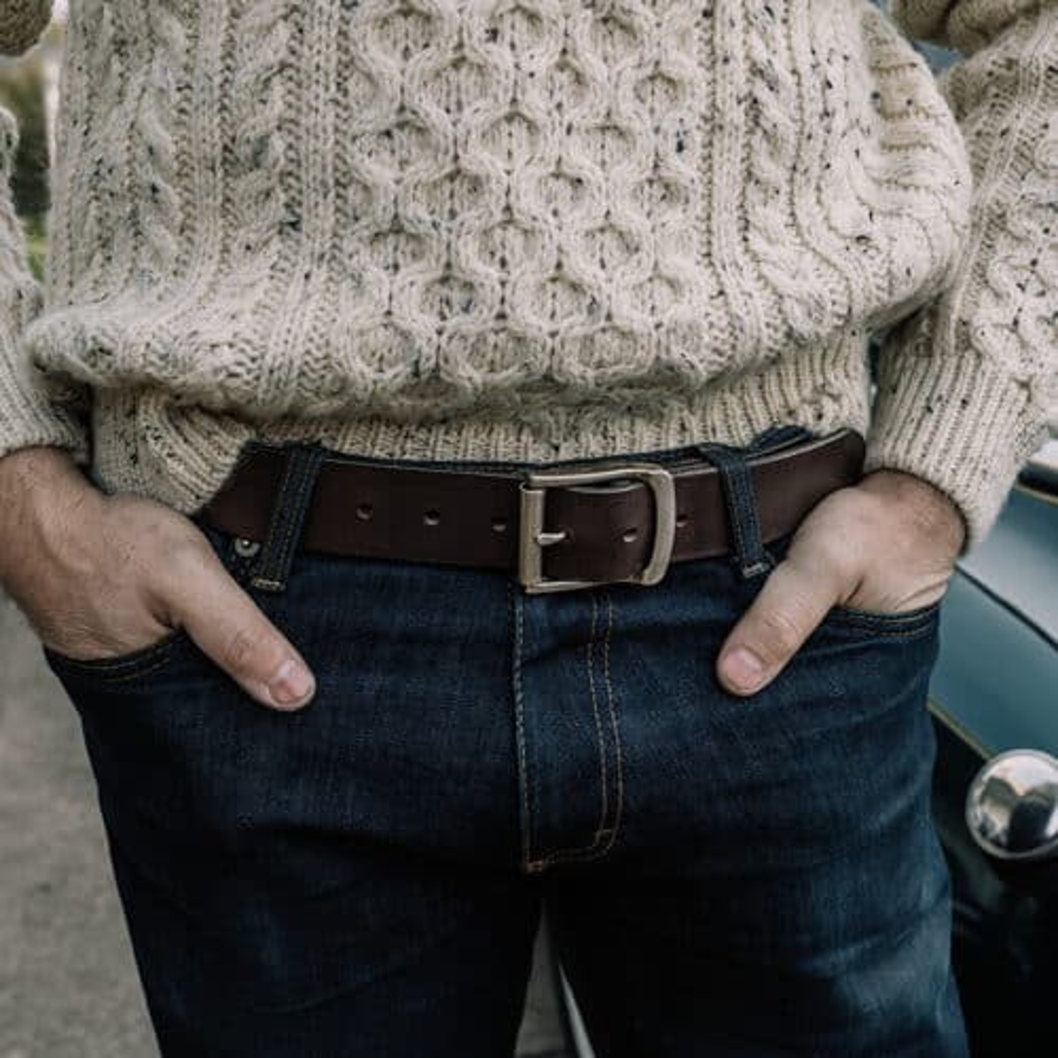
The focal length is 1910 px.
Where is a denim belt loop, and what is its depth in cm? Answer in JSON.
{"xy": [748, 496], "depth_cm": 89.0}
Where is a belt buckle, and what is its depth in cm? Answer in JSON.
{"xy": [591, 477], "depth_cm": 86.0}
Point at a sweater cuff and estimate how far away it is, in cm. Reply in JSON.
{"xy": [955, 430], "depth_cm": 94.2}
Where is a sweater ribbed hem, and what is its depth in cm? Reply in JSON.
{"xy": [513, 436], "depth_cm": 87.3}
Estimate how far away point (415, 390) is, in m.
0.846
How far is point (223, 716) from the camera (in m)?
0.879
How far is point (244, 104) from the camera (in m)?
0.848
